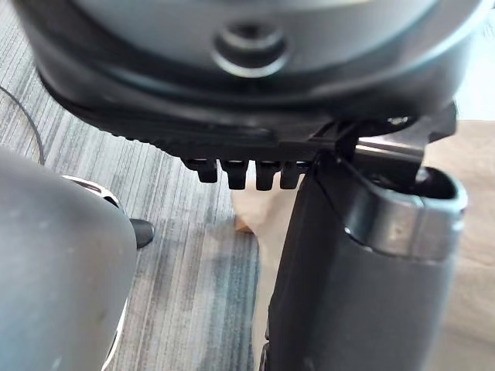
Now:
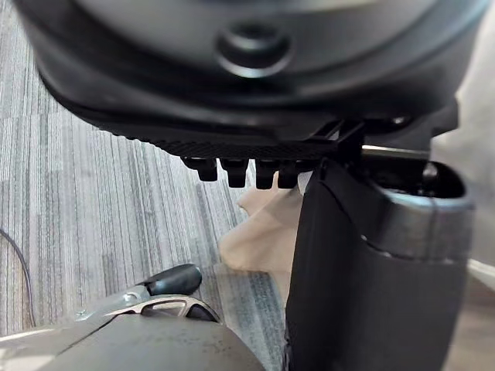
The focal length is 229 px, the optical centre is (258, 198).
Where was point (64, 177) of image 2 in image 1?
hidden
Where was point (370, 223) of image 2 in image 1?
on the gripper
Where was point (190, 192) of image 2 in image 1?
hidden
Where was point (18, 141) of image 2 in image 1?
hidden
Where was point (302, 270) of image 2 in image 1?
on the gripper
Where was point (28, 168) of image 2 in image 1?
hidden
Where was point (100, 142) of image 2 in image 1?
hidden
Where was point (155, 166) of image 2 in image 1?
hidden
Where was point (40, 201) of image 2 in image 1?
hidden
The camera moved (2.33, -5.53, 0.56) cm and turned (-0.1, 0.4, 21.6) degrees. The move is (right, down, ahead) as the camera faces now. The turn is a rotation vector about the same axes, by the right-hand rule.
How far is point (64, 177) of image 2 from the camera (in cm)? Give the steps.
Same point in image 1: hidden, so can't triangulate
Depth ≈ 54.7 cm
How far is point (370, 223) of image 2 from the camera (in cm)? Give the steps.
Same point in image 1: it moves with the camera, so can't triangulate
Depth ≈ 4.3 cm
